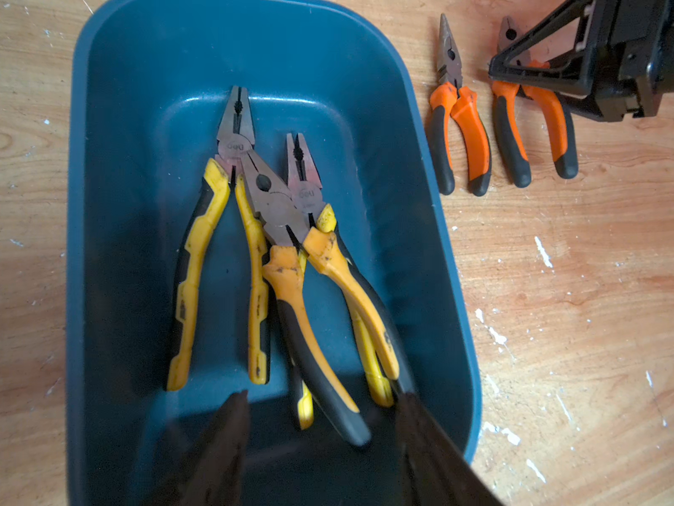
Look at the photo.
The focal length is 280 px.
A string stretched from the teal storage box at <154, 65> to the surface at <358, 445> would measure 21.8cm.
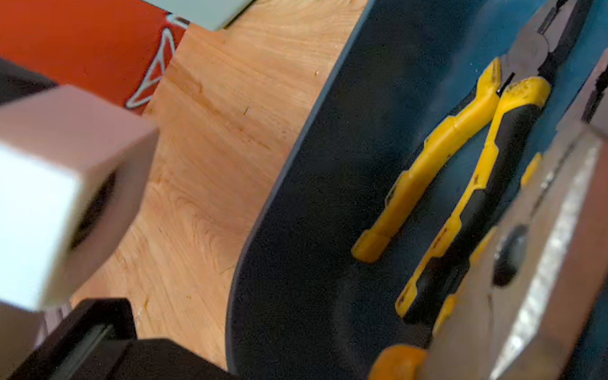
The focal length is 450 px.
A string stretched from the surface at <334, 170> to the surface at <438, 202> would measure 5.8cm.
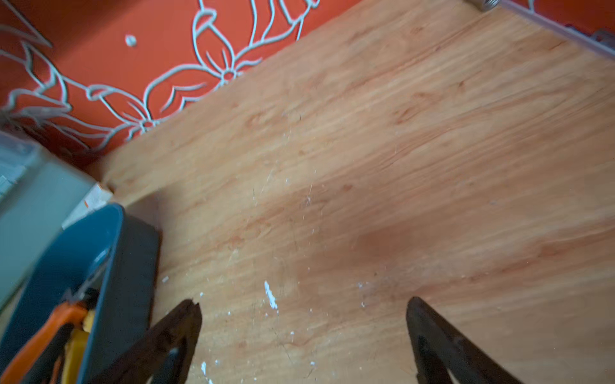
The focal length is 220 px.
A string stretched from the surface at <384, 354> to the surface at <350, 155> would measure 18.6cm.
